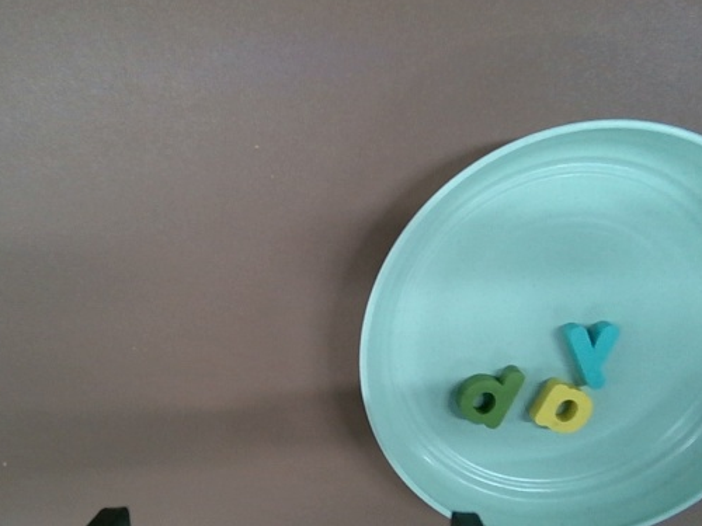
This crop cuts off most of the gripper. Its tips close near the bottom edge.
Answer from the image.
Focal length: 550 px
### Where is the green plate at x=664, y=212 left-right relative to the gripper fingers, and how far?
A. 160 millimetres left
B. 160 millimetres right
B

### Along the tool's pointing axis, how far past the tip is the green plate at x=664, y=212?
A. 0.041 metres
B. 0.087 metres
B

